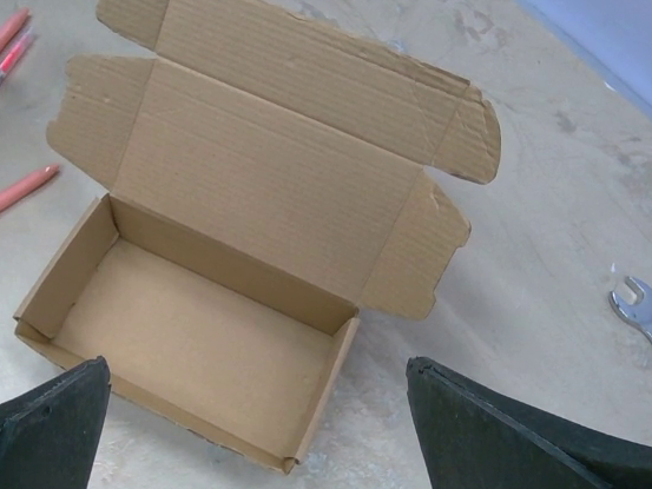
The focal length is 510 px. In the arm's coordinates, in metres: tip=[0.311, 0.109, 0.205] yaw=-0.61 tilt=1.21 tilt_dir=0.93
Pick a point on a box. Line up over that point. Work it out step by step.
Box: at (275, 222)
Where the gripper would land: (241, 452)
Offset right in the image ≈ 0.018 m
Offset up in the image ≈ 0.127 m
Image right, in the arm's axes = (cos(yaw), sin(yaw)) = (cos(-0.61), sin(-0.61)) = (0.820, -0.573)
Image up, in the arm's axes = (-sin(yaw), cos(yaw)) = (0.573, 0.820)
Move = offset right × image right + offset up × image up = 0.018 × (0.820, -0.573) + 0.127 × (0.573, 0.820) = (0.088, 0.094) m
Target = tip + move = (0.311, 0.109) + (0.088, 0.094) = (0.399, 0.203) m
Distance to move = √(0.088² + 0.094²) = 0.129 m
Already lined up (within 0.02 m)? 0.129 ≥ 0.02, so no
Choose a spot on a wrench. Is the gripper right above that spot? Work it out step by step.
Wrench: at (643, 312)
Where the gripper would land: (241, 452)
Offset right in the image ≈ 0.292 m
Offset up in the image ≈ 0.098 m
Image right, in the arm's axes = (cos(yaw), sin(yaw)) = (cos(-0.61), sin(-0.61)) = (0.820, -0.573)
Image up, in the arm's axes = (-sin(yaw), cos(yaw)) = (0.573, 0.820)
Move = offset right × image right + offset up × image up = 0.292 × (0.820, -0.573) + 0.098 × (0.573, 0.820) = (0.296, -0.087) m
Target = tip + move = (0.311, 0.109) + (0.296, -0.087) = (0.607, 0.022) m
Distance to move = √(0.296² + (-0.087)²) = 0.309 m
Lined up (within 0.02 m)? 0.309 ≥ 0.02, so no
